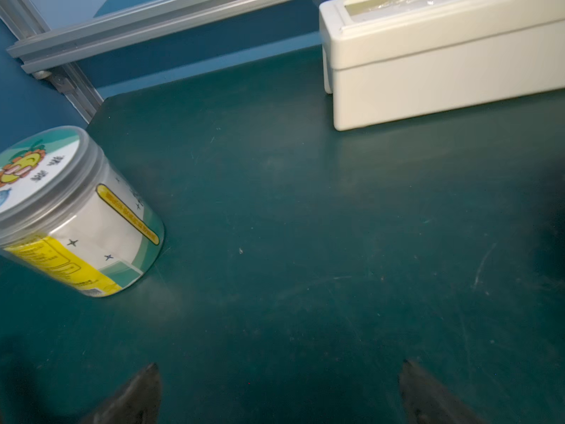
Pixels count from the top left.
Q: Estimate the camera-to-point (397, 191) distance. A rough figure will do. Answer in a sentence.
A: It's roughly 18 centimeters from the lens.
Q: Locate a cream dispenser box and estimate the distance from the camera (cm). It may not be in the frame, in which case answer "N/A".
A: (458, 62), 19 centimeters
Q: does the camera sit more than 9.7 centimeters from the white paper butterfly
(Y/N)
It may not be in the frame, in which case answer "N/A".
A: N/A
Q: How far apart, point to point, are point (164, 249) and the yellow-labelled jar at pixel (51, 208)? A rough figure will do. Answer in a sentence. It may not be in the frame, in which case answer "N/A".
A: It's about 8 centimeters.
